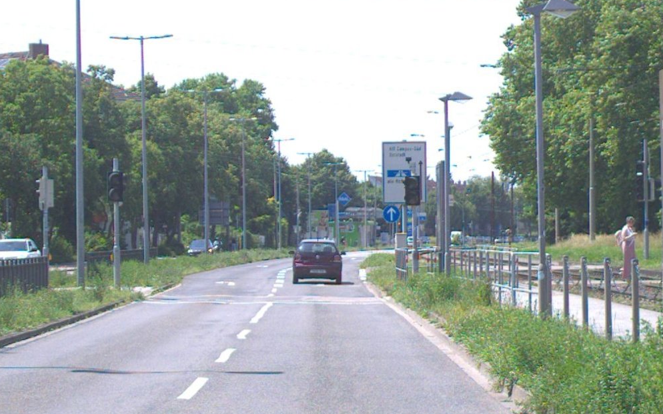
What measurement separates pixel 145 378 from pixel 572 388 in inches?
321

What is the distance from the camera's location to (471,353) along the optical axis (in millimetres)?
30597

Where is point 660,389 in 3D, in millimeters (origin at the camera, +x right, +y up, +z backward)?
(2348, -1290, -16248)

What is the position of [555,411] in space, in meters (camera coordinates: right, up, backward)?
(1.84, -1.66, -18.62)

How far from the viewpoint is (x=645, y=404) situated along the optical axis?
15780 mm

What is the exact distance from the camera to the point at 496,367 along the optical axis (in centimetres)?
2589

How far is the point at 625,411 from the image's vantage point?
1576 cm

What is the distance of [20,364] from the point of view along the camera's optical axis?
27.9 metres

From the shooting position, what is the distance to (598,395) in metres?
16.4

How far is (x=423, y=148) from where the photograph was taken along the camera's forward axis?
77312mm

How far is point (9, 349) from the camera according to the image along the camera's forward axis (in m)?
29.6

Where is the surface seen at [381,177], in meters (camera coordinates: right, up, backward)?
(1.69, 1.02, -77.37)

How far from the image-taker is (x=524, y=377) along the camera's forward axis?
74.2 feet
